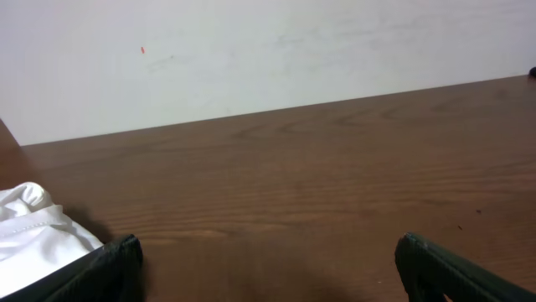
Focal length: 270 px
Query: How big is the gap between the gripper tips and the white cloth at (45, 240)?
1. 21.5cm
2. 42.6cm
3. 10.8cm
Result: 1
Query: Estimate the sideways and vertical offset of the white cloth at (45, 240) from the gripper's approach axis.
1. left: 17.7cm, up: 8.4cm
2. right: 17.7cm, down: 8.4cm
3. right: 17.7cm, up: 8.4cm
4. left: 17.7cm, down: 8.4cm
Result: 4
